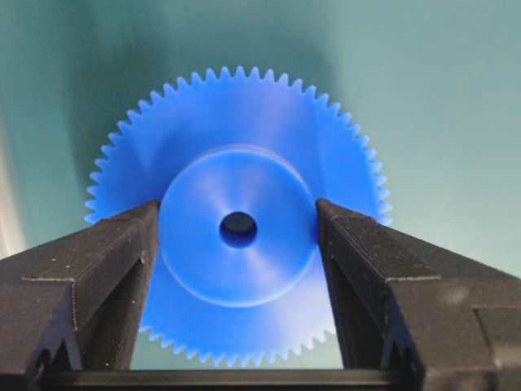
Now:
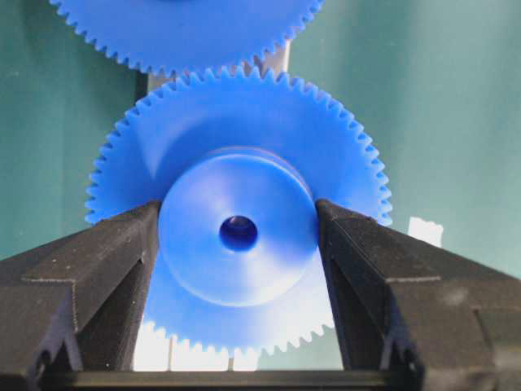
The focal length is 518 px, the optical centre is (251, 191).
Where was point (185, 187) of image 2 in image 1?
moved
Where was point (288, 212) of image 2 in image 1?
moved
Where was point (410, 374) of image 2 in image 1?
on the gripper
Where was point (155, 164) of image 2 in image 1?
moved
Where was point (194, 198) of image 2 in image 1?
moved
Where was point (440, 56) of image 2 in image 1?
out of view
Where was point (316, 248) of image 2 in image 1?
moved
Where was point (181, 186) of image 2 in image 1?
moved
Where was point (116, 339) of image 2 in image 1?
on the gripper
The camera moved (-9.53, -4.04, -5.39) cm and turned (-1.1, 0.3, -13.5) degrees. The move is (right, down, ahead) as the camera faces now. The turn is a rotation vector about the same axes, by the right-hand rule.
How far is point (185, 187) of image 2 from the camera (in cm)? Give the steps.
Same point in image 1: it moved, so can't triangulate
Depth by eye ≈ 15.4 cm
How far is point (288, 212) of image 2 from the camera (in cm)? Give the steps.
Same point in image 1: it moved, so can't triangulate
Depth by eye ≈ 15.6 cm
